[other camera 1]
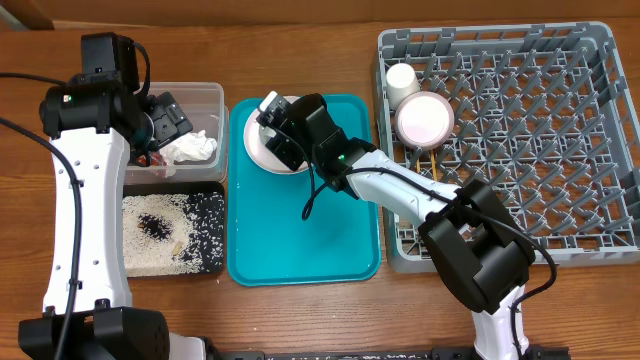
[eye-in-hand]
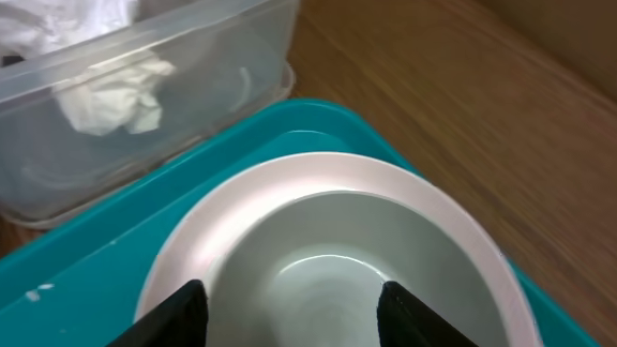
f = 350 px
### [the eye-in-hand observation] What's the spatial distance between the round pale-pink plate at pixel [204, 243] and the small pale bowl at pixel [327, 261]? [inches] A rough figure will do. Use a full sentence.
As the crow flies, the round pale-pink plate at pixel [204, 243] to the small pale bowl at pixel [327, 261] is 3 in.

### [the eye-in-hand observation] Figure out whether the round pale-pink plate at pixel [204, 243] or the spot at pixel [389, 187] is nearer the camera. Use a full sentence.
Between the spot at pixel [389, 187] and the round pale-pink plate at pixel [204, 243], the one that comes first in depth is the round pale-pink plate at pixel [204, 243].

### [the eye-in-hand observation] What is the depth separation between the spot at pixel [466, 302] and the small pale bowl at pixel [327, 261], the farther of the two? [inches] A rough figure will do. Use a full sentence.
The depth of the small pale bowl at pixel [327, 261] exceeds that of the spot at pixel [466, 302] by 1 in.

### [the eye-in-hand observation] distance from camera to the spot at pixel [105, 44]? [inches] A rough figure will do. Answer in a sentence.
The camera's distance to the spot at pixel [105, 44] comes out to 4 in.

